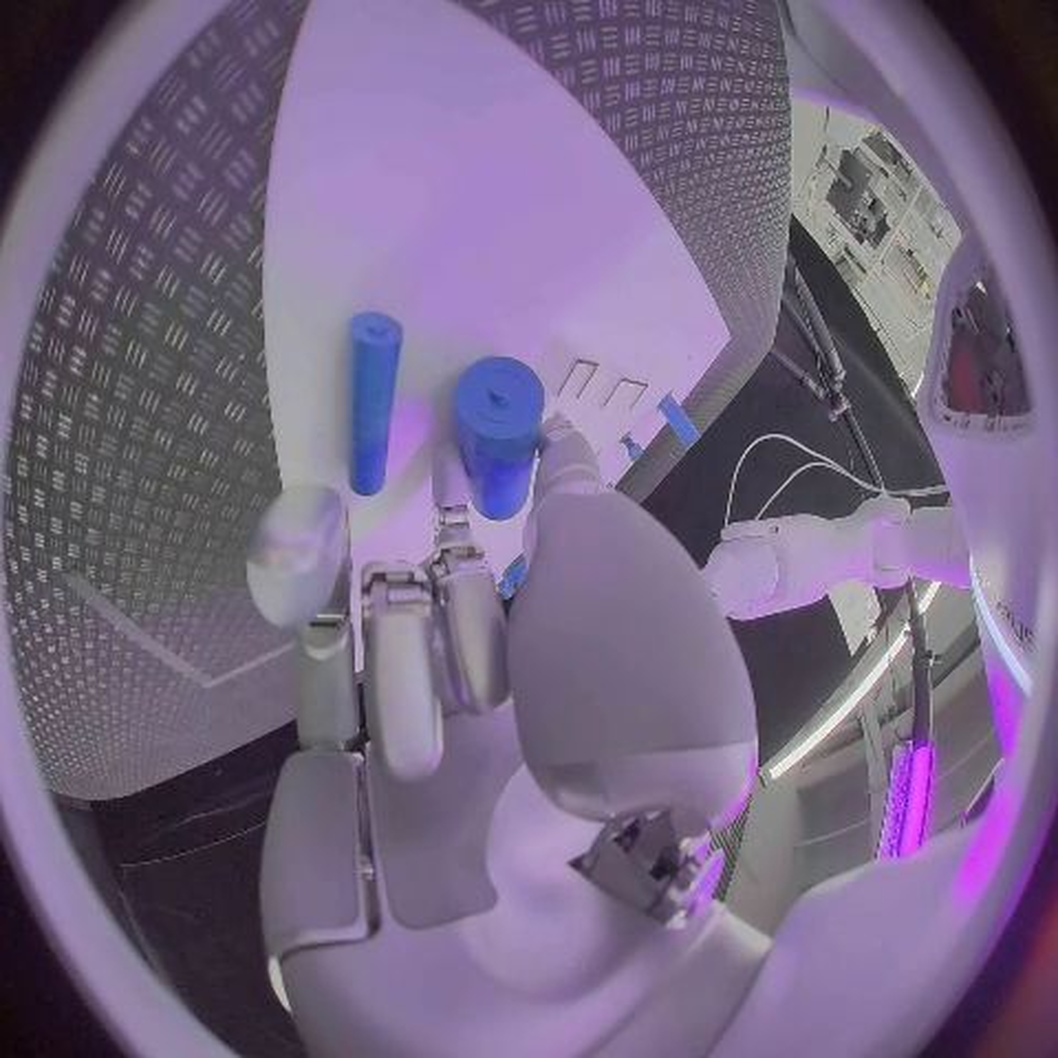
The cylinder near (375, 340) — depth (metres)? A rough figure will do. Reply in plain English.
The distance between the lens and the cylinder near (375, 340) is 0.06 metres.
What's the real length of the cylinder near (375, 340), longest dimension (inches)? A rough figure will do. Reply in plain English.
The real-world length of the cylinder near (375, 340) comes to approximately 2 inches.
